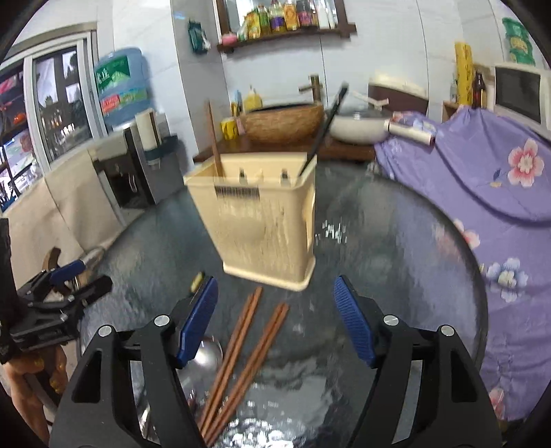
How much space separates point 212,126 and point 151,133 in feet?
2.28

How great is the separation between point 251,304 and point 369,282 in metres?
0.16

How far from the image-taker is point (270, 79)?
1011 mm

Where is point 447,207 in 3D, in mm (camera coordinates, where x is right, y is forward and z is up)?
(533, 496, 44)

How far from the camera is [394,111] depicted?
0.72 meters

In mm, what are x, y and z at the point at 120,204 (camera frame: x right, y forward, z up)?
(-882, 977, 99)

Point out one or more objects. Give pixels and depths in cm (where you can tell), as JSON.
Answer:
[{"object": "round glass desk", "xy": [396, 241]}, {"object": "beige caddy", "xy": [262, 227], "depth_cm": 22.5}, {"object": "brown chopstick", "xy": [214, 138]}]

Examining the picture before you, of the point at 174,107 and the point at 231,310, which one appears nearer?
the point at 231,310

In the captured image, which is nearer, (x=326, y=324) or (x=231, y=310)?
(x=326, y=324)

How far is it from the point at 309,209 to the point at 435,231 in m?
0.28

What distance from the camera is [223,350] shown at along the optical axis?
21.3 centimetres

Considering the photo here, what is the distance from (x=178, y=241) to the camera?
1.314ft

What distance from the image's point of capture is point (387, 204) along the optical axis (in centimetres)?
40.4

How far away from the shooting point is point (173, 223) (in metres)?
0.46

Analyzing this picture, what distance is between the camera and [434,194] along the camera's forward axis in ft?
1.77

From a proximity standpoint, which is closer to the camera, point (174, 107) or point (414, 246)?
point (414, 246)

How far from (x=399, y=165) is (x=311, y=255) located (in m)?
0.57

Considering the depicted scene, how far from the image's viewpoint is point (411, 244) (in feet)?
0.99
